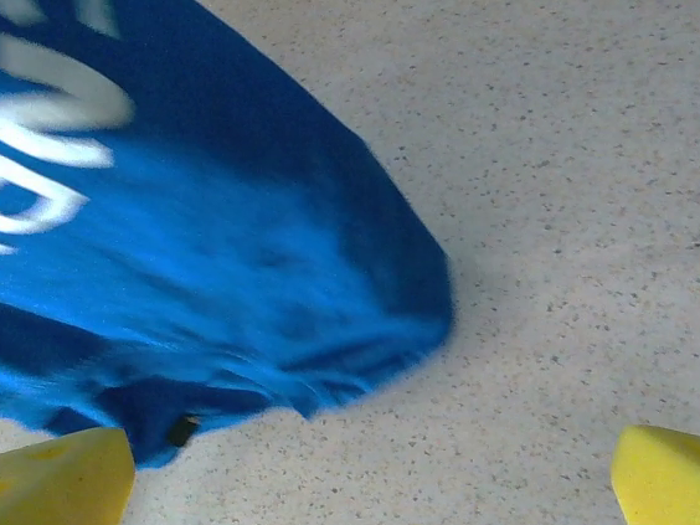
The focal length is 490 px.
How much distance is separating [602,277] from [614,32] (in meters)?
0.165

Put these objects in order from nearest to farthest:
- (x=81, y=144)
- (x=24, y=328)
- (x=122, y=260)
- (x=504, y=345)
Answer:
1. (x=81, y=144)
2. (x=122, y=260)
3. (x=24, y=328)
4. (x=504, y=345)

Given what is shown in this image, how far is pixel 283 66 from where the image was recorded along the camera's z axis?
466 millimetres

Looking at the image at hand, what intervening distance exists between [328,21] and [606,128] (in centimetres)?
26.9

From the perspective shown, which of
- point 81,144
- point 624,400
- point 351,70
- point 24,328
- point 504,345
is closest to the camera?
point 81,144

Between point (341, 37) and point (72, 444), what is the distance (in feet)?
1.390

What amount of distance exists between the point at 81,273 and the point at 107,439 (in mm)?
96

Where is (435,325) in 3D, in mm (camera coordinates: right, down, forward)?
(45, 34, 257)

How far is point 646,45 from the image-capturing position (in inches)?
11.99

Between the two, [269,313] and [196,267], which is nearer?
[196,267]

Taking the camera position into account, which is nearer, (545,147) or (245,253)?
(245,253)

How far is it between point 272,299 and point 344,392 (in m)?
0.100

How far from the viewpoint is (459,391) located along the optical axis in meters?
0.317

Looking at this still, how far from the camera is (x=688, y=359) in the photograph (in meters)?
0.258

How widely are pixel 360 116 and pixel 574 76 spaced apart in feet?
0.540

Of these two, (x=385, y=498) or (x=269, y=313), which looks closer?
(x=269, y=313)

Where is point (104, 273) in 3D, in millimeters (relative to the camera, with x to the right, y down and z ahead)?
(-84, 4, 168)

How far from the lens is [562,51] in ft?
1.086

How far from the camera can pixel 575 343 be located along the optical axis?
0.946 ft

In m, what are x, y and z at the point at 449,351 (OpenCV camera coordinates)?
(0.068, 0.060, 0.326)

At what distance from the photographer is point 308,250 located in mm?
181

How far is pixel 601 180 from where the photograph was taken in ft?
0.987

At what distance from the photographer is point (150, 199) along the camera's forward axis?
145mm
